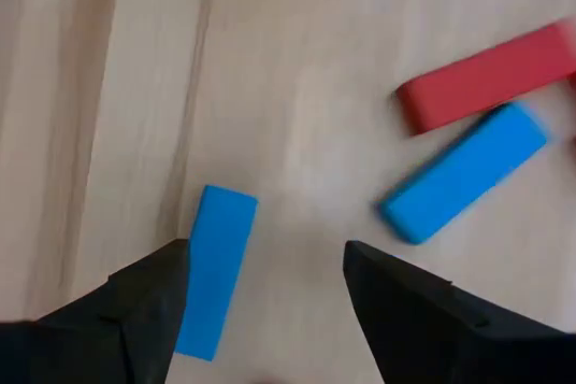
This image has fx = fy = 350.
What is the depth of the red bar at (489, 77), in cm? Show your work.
Real size ≈ 2.3 cm
Edges: (480, 53), (500, 103)
Size in pixels = √((500 − 480)² + (103 − 53)²) = 54 px
Depth = focal length × real size / size in pixels = 350 × 2.3 / 54 = 14.9 cm
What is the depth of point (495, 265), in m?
0.16
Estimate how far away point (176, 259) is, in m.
0.09
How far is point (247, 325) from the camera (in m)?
0.16
